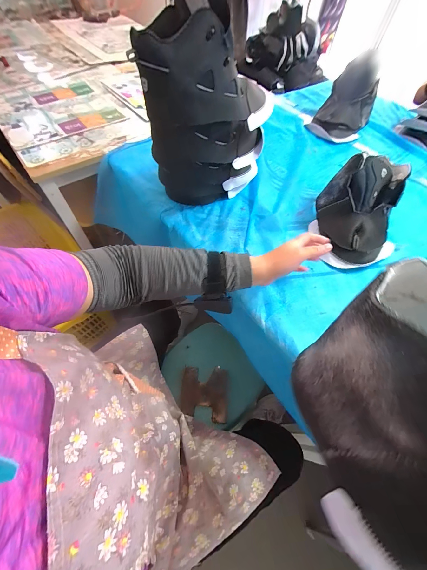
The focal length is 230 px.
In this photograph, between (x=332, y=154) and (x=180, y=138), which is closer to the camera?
(x=180, y=138)

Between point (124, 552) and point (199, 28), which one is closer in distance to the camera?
point (124, 552)

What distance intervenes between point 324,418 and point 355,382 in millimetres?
53

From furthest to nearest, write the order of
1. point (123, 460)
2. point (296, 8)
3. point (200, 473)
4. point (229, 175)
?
point (296, 8) → point (229, 175) → point (200, 473) → point (123, 460)

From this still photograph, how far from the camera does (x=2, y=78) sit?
88.2cm

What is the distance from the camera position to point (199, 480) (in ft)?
1.475

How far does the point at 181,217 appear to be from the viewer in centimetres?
60.1

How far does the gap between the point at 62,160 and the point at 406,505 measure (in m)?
0.936

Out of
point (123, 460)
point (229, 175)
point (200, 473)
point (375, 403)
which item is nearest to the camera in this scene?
point (375, 403)

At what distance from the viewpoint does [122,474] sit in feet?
0.786

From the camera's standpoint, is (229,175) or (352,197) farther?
(229,175)

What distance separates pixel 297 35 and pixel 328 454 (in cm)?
240.7

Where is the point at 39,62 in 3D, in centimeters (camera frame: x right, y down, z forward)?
(-71.7, -91.6, 96.4)

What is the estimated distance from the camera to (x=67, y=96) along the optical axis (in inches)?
33.00

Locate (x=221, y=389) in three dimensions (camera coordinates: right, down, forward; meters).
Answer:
(0.023, 0.295, 0.665)

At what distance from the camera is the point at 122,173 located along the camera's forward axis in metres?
0.682

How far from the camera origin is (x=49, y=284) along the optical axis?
0.859ft

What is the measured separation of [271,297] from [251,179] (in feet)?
1.207

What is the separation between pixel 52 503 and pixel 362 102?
4.114 ft

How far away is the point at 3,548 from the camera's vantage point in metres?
0.146

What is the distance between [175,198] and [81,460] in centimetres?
56.0

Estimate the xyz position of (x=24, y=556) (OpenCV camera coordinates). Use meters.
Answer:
(-0.127, 0.182, 0.158)

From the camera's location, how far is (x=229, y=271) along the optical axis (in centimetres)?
38.7
